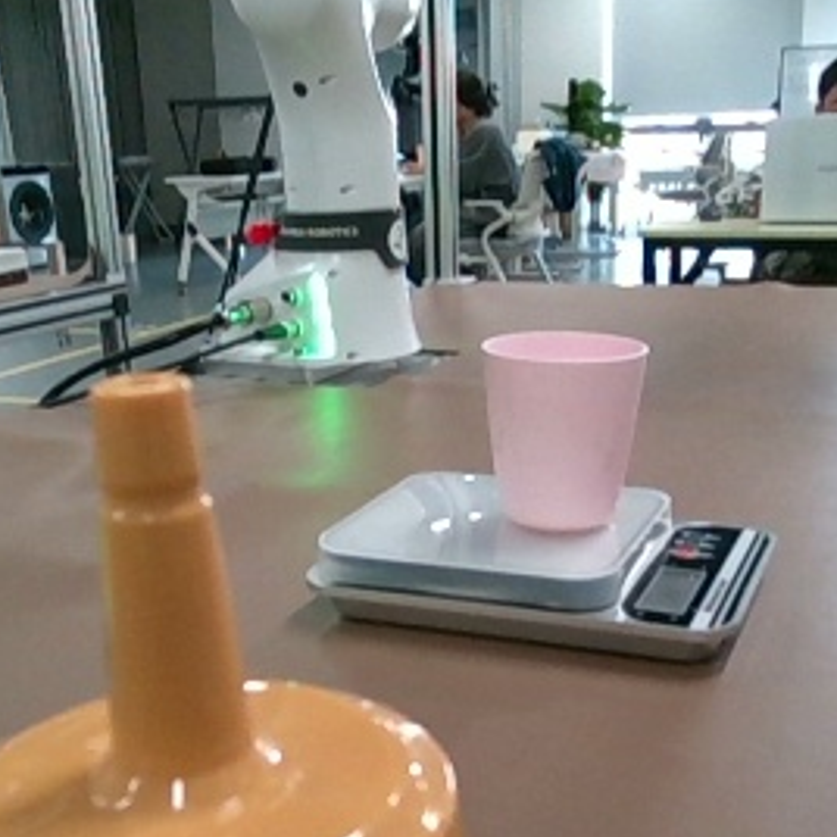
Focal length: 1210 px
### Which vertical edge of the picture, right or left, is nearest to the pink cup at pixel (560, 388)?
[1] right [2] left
[1] right

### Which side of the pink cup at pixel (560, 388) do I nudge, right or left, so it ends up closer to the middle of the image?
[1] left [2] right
[2] right

